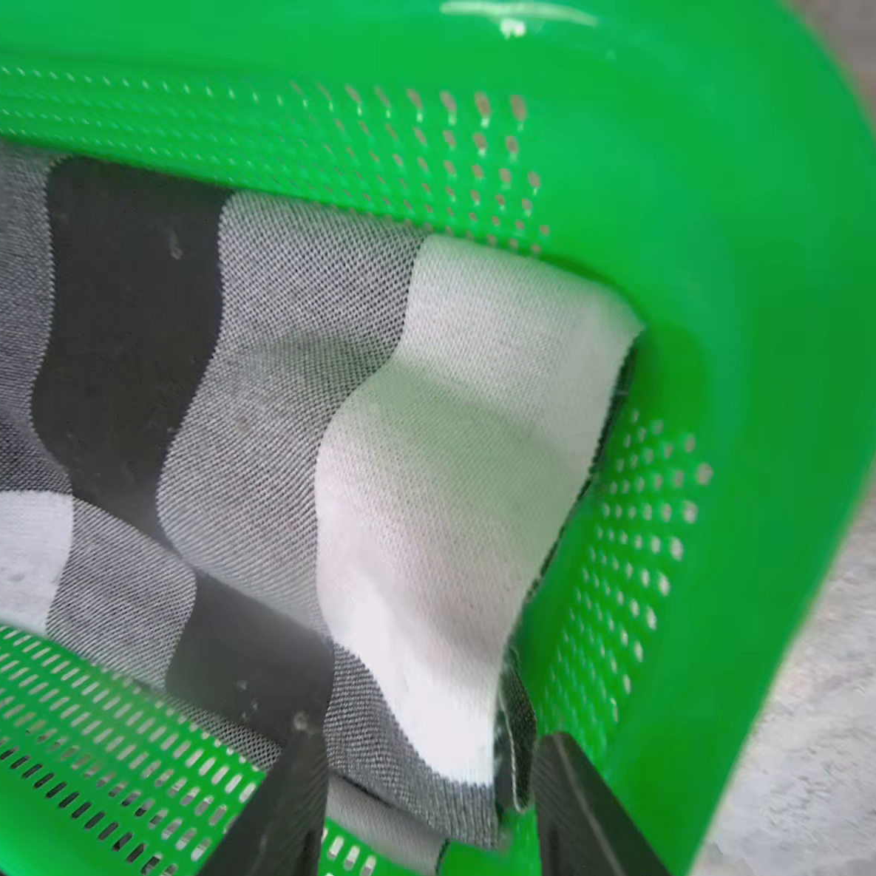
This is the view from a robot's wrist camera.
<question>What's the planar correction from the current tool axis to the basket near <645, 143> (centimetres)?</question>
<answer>Right: 4 cm; up: 9 cm</answer>
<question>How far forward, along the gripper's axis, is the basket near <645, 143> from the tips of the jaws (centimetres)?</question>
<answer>About 4 cm</answer>
